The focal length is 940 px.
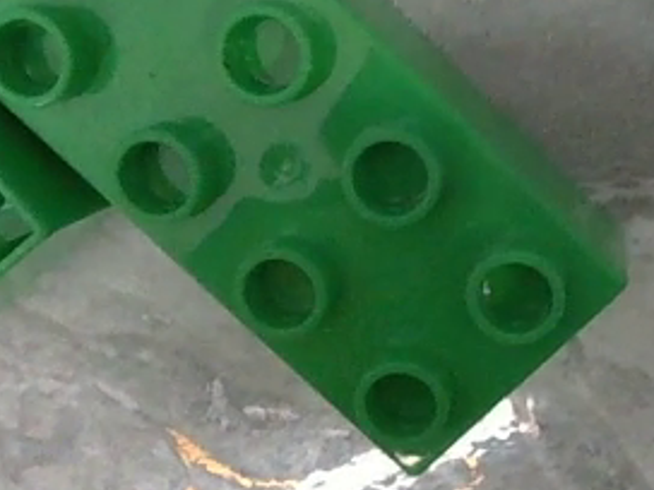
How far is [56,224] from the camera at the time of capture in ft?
0.347

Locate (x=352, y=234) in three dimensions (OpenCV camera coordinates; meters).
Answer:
(0.003, -0.001, 0.093)

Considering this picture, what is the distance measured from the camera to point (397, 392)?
0.096m

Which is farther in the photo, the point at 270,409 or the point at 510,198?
the point at 270,409

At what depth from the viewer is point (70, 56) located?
3.64 inches

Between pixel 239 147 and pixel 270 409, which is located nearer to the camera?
pixel 239 147

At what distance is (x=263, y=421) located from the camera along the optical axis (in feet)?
0.408

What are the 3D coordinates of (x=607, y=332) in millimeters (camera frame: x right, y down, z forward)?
(33, 11, 108)

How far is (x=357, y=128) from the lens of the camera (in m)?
0.090

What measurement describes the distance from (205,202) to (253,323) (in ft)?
0.042

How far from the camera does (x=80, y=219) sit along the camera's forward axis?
10.9 cm

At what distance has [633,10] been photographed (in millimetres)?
98

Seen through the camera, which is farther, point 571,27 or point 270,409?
point 270,409

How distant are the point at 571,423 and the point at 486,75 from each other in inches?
1.72

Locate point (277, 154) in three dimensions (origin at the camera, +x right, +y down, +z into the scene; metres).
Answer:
(-0.004, -0.009, 0.093)

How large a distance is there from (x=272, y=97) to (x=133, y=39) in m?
0.015

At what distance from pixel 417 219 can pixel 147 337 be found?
5.1 cm

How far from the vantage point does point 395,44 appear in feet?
0.295

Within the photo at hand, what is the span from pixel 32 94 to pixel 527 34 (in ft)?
0.167

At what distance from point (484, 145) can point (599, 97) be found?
23 mm

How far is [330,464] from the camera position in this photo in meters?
0.123
